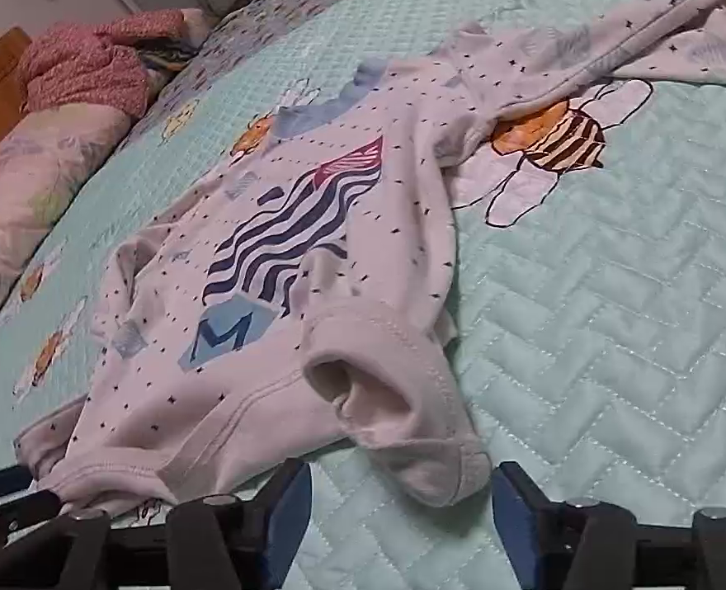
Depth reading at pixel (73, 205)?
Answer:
about 120.2cm
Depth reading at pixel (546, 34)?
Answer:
about 34.0cm
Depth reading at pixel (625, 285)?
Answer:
about 21.3cm
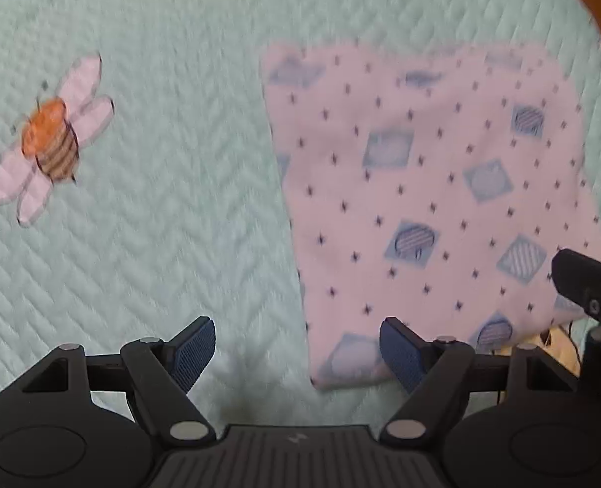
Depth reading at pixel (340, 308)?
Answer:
about 19.4cm
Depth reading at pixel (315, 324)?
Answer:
about 19.3cm
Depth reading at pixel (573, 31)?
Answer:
about 22.4cm
